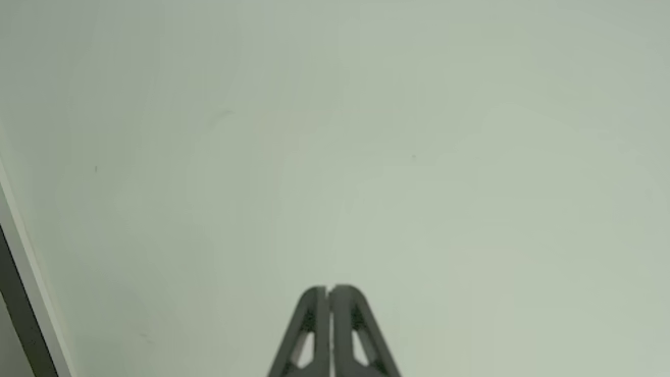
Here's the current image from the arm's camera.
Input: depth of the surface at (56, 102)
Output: 628 millimeters
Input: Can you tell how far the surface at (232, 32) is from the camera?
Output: 598 millimeters
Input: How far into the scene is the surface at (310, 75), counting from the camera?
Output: 619 millimeters
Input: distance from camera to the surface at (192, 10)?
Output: 588 millimeters
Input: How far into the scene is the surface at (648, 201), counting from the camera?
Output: 682 millimeters
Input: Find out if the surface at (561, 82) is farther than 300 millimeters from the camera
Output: Yes
